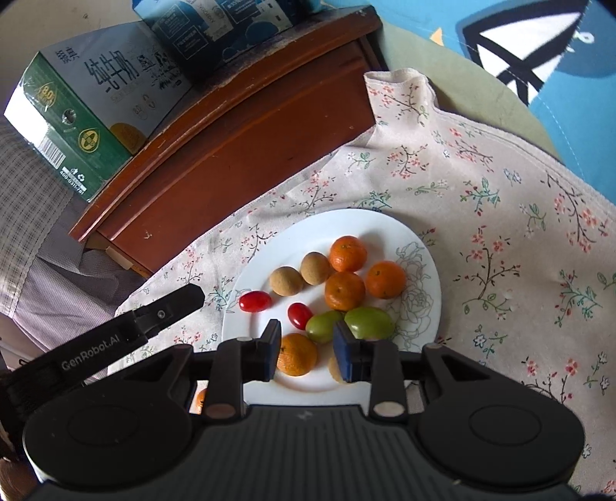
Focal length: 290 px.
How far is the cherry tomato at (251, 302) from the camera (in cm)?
27.2
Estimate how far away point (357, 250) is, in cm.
23.5
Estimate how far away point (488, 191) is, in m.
0.218
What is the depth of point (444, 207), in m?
0.238
